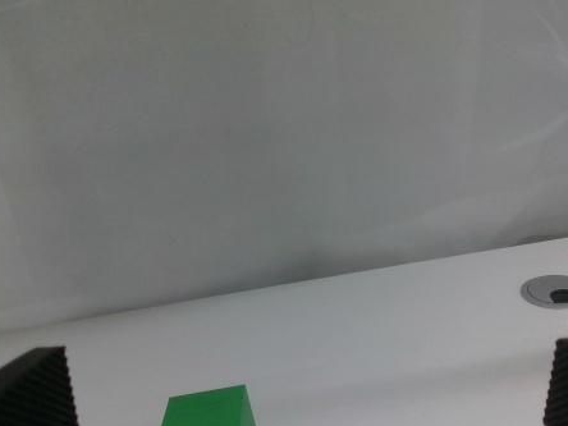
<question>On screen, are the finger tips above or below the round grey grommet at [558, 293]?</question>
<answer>below</answer>
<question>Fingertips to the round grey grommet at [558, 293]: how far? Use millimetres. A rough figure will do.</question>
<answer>439 mm</answer>
